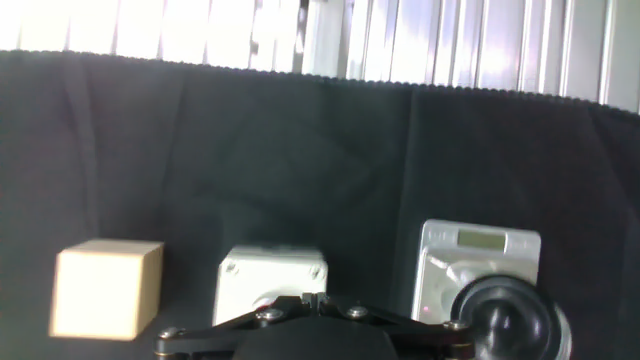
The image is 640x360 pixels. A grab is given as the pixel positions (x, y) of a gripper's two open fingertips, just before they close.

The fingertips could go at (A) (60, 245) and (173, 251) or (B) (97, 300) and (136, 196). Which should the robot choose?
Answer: A

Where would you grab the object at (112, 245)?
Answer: [[111, 229], [125, 342]]

